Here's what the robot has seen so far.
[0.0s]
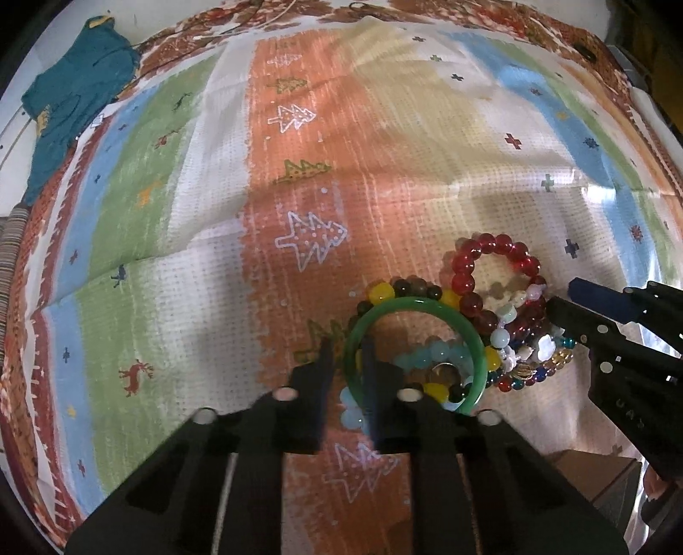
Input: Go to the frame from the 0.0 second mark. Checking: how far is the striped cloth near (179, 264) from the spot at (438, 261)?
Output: 16.1 cm
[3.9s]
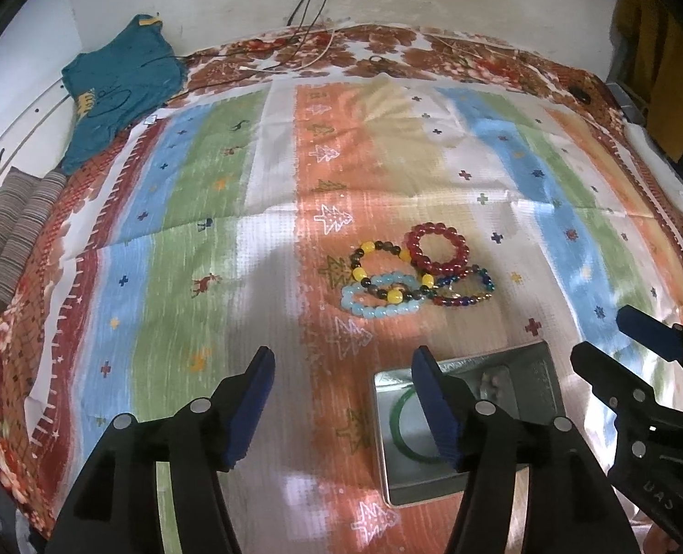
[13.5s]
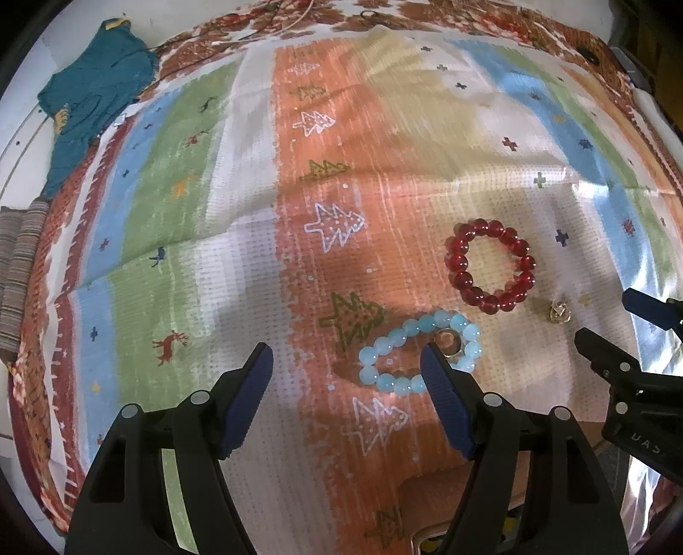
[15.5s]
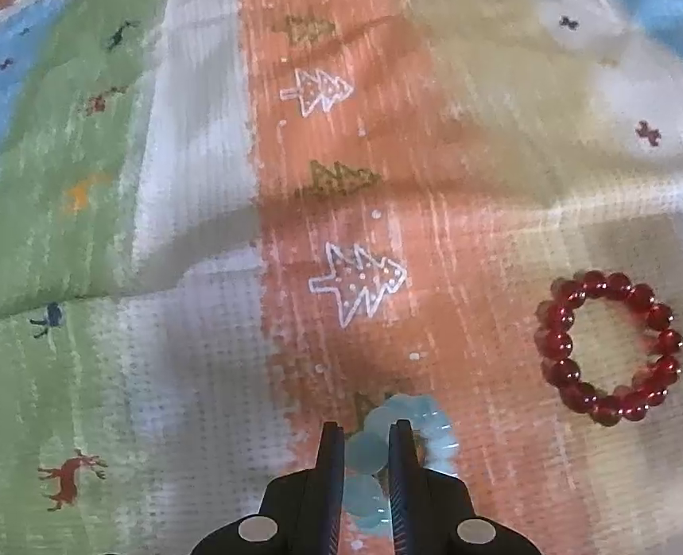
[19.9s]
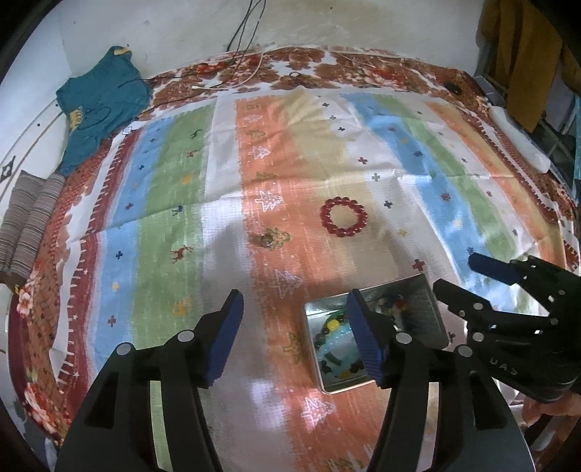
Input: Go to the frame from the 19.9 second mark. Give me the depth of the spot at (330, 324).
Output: 24.5 cm
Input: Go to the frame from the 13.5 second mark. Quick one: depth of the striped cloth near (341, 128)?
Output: 22.3 cm
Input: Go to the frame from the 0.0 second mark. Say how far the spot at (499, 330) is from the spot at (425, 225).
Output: 7.9 cm
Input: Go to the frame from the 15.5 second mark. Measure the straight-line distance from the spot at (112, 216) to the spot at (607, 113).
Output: 28.8 cm
